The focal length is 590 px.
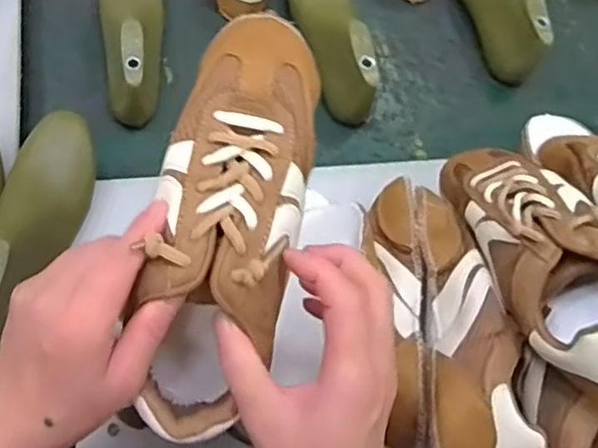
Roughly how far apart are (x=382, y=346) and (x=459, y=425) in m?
0.166

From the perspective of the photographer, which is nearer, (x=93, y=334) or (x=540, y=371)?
(x=93, y=334)

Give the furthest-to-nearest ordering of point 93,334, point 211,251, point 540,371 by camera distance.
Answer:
point 540,371, point 211,251, point 93,334

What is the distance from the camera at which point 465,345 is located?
461 millimetres

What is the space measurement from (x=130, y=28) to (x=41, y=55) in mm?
138

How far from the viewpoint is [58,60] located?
2.073 feet

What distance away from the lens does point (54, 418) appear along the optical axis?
0.271m

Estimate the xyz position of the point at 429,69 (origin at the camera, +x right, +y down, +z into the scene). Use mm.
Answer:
(154, -194, 768)

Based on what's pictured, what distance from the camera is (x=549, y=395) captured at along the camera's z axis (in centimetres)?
48.5

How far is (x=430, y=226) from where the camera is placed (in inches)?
20.57

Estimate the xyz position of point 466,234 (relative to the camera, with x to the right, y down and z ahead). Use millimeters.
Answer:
(123, 4, 512)

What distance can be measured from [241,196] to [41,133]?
0.306 m

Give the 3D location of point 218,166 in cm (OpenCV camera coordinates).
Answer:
(-4.2, -2.9, 30.0)

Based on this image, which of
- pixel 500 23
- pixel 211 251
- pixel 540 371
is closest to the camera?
pixel 211 251

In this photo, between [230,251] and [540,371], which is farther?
[540,371]

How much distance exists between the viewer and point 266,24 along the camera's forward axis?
1.054ft

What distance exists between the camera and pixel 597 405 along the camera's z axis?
18.33 inches

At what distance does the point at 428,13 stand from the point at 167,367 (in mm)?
605

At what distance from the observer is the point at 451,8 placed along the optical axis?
786 mm

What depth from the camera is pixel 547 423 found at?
0.483 metres

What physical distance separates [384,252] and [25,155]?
326 mm

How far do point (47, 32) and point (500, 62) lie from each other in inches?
21.25
